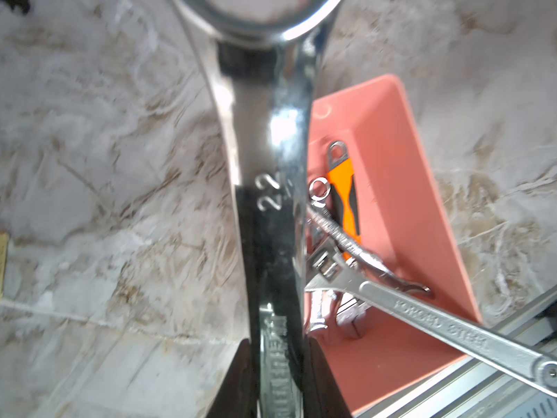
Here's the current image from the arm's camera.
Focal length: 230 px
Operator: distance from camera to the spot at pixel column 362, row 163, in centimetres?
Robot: approximately 27.3 centimetres
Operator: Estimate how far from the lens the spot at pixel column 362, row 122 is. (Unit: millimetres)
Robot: approximately 251 millimetres
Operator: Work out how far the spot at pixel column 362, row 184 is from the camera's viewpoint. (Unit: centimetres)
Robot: approximately 27.3 centimetres
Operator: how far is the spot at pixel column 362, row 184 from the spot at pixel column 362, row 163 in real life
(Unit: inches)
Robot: approximately 0.9 inches
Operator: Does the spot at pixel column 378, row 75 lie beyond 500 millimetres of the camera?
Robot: no
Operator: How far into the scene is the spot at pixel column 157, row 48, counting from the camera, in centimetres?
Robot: approximately 25.8 centimetres
